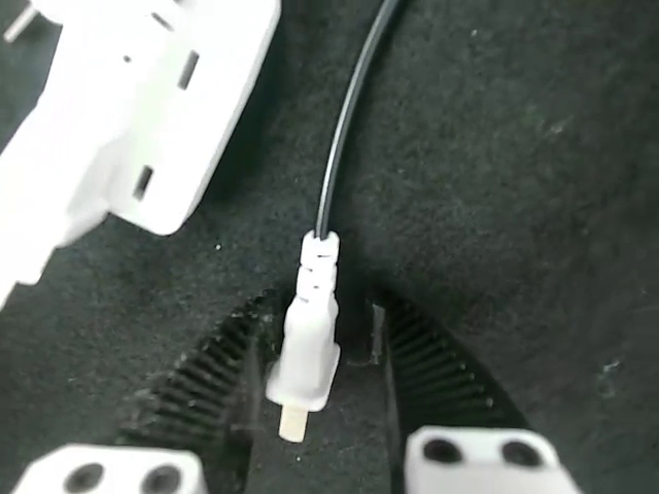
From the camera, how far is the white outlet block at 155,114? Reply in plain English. The white outlet block at 155,114 is at a depth of 8.0 centimetres.
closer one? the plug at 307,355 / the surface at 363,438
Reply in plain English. Of the plug at 307,355 and the surface at 363,438, the camera is closer to the plug at 307,355.
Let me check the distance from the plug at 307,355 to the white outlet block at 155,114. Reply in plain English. The actual distance between the plug at 307,355 and the white outlet block at 155,114 is close to 6.2 centimetres.
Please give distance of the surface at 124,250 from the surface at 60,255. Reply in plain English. The vector from the surface at 124,250 to the surface at 60,255 has a length of 1.6 centimetres.
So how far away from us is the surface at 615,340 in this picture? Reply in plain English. The surface at 615,340 appears at a camera distance of 12.3 centimetres.
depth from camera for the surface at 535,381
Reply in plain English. The surface at 535,381 has a depth from the camera of 12.9 centimetres.
